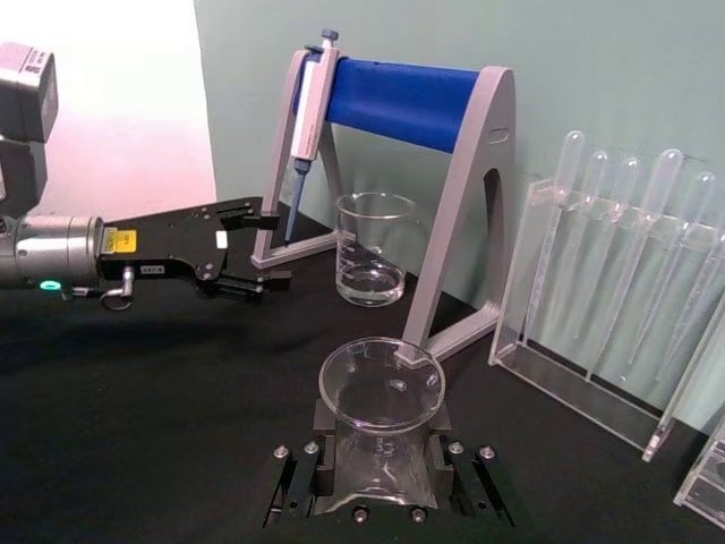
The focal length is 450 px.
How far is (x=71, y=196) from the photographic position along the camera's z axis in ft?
2.925

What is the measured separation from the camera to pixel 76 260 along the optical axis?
1.078ft

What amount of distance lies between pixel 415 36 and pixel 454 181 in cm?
23.5

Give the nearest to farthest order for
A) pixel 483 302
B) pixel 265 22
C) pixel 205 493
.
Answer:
pixel 205 493
pixel 483 302
pixel 265 22

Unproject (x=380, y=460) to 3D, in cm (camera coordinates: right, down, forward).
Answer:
(0.7, 6.4, 15.1)

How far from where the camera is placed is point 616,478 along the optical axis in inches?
13.07

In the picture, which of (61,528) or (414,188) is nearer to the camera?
(61,528)

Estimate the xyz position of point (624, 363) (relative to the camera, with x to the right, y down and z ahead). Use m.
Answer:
(0.249, 0.085, 0.415)

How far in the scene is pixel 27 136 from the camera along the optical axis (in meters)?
0.254

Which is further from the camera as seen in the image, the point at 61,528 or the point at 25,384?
the point at 25,384

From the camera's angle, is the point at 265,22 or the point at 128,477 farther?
the point at 265,22

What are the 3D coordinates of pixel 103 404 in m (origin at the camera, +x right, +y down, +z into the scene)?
(-0.216, 0.111, 0.374)

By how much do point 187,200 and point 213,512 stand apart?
86.1 centimetres

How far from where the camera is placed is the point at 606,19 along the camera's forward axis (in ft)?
1.160

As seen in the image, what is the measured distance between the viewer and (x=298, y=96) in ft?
1.650

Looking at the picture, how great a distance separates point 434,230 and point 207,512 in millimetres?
273

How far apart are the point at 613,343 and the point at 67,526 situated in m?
0.458

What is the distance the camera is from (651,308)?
0.381m

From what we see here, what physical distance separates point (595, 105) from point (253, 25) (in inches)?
23.97

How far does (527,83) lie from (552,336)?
0.834 feet

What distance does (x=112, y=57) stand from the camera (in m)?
0.828

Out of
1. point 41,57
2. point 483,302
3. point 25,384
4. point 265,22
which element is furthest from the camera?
point 265,22

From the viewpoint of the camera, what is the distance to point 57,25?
0.764m
